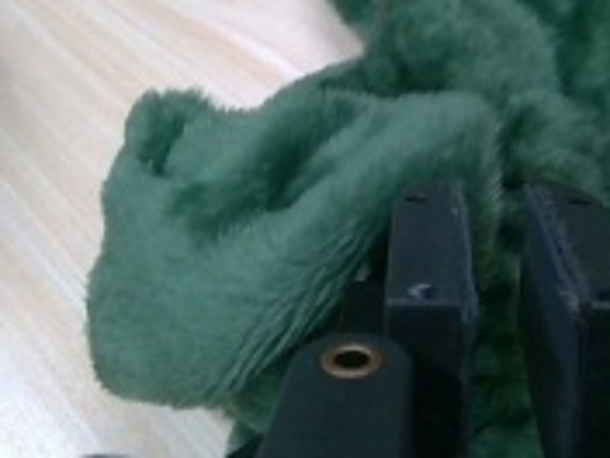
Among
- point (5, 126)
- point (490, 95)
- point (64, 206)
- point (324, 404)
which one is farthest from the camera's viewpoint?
point (5, 126)

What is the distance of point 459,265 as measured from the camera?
0.08 metres

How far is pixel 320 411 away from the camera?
65 mm

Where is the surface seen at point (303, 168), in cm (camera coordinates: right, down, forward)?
(0.0, -1.0, 12.7)

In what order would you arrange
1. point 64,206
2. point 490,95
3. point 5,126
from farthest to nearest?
point 5,126, point 64,206, point 490,95

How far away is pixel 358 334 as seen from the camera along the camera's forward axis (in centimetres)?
7.6

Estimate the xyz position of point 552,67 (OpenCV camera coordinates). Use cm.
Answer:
(5.5, -3.5, 15.8)

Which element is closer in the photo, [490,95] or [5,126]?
[490,95]

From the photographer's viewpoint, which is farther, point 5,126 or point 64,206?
point 5,126

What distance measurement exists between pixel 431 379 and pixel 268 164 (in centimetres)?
5.8

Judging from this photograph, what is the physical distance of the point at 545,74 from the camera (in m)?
0.16

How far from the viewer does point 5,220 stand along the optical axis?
0.22m

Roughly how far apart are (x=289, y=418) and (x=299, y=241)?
0.05 meters

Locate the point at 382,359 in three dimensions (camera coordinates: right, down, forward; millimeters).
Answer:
(8, 12, 72)

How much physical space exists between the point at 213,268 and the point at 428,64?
0.225 feet

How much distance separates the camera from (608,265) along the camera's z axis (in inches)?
3.11

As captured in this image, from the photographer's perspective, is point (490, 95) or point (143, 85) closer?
point (490, 95)

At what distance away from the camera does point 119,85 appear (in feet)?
0.79

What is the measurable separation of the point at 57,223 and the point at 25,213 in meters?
0.01

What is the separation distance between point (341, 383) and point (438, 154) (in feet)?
0.19

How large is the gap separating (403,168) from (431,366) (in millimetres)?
45

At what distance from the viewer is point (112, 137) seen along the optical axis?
8.99 inches

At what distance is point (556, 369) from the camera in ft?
0.26
